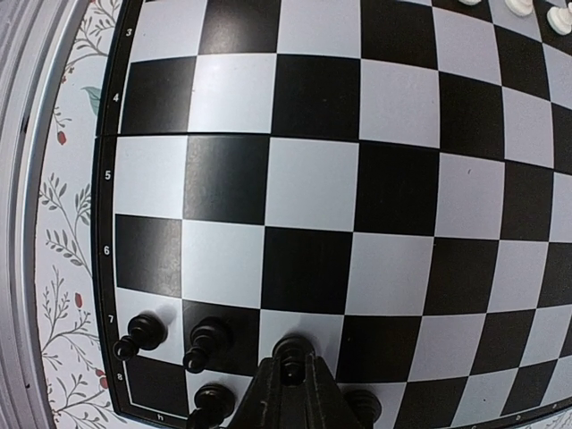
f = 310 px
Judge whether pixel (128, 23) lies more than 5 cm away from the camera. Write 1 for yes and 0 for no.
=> 1
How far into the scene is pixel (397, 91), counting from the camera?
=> 10.2 cm
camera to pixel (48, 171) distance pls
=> 12.9 cm
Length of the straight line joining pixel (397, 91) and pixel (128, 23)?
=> 12.0 cm
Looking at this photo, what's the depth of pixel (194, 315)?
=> 11.2 cm
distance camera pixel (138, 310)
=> 11.3 cm
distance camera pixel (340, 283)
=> 10.7 cm
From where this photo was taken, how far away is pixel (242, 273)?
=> 10.9 cm
